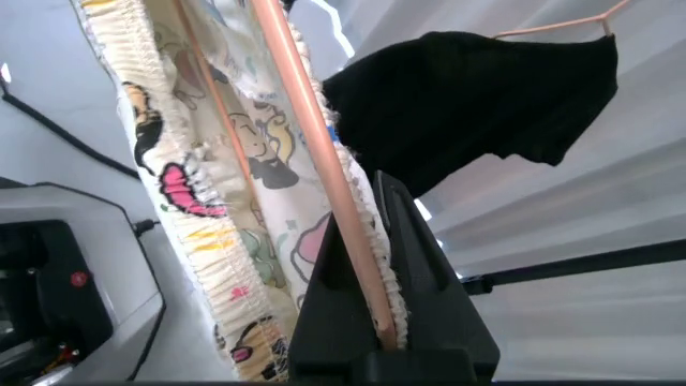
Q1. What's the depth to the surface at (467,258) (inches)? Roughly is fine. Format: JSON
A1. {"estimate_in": 58}

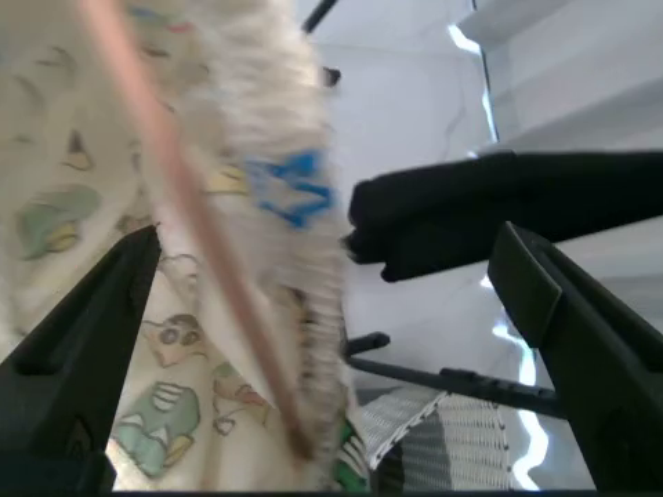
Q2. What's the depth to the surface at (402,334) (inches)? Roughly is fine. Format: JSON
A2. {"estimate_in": 50}

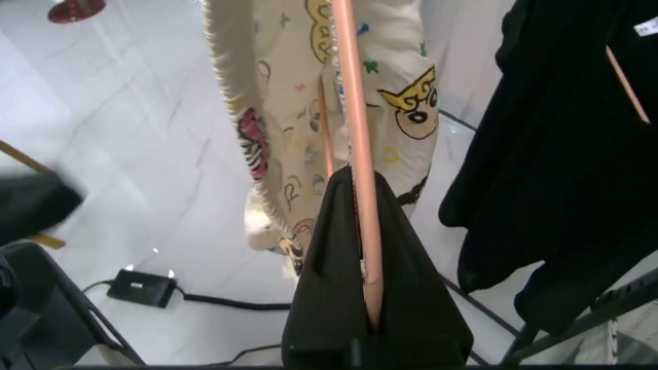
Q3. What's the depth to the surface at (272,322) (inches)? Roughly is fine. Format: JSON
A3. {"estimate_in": 43}

